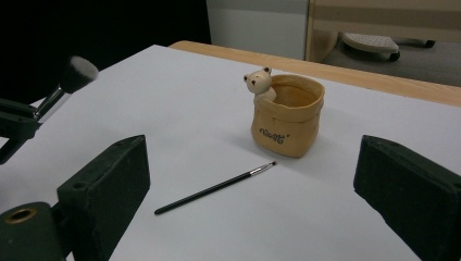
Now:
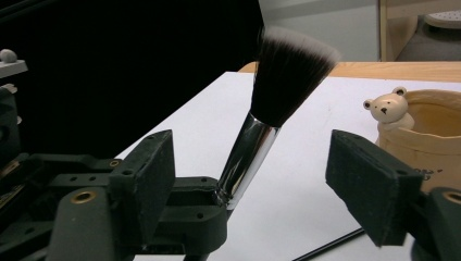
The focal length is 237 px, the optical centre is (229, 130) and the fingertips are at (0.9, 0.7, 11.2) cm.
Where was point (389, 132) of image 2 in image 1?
[258, 102]
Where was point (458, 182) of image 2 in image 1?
[300, 146]
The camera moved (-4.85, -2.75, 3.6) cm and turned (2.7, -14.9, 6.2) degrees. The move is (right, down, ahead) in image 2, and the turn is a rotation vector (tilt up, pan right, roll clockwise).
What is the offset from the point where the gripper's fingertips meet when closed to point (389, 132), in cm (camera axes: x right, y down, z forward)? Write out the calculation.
Same point in image 1: (258, 102)
Lens distortion: small
Corrected for the turn = (258, 102) rotated by (-2.7, 14.9, -6.2) degrees = (321, 105)
Parallax in x = 321 - 389 = -68 px
Pixels from centre = 321 - 229 = 92 px
Depth = (focal length × move right - pixels from centre × move ahead) / parallax = (237 × (-4.85) - 92 × 3.6) / (-68) = (-1149.45 - 331.2) / (-68) = -1480.65 / (-68) = 21.8 cm
Right of the camera = (x - centre x) × depth / focal length = (389 - 229) × 21.8 / 237 = 14.7 cm
Down from the camera = (y - centre y) × depth / focal length = (132 - 130) × 21.8 / 237 = 0.2 cm
From the fingertips = (right, down, depth) - fingertips = (14.7, 0.2, 21.8) - (0.9, 0.7, 11.2) = (13.8, -0.5, 10.6) cm
Between the fingers? no
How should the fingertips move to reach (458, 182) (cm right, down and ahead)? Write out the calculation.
Same point in image 1: (300, 146)
Lens distortion: small
Corrected for the turn = (300, 146) rotated by (-2.7, 14.9, -6.2) degrees = (377, 148)
Parallax in x = 377 - 458 = -81 px
Pixels from centre = 377 - 229 = 148 px
Depth = (focal length × move right - pixels from centre × move ahead) / parallax = (237 × (-4.85) - 148 × 3.6) / (-81) = (-1149.45 - 532.8) / (-81) = -1682.25 / (-81) = 20.8 cm
Right of the camera = (x - centre x) × depth / focal length = (458 - 229) × 20.8 / 237 = 20.1 cm
Down from the camera = (y - centre y) × depth / focal length = (182 - 130) × 20.8 / 237 = 4.6 cm
From the fingertips = (right, down, depth) - fingertips = (20.1, 4.6, 20.8) - (0.9, 0.7, 11.2) = (19.2, 3.9, 9.6) cm
Between the fingers? no
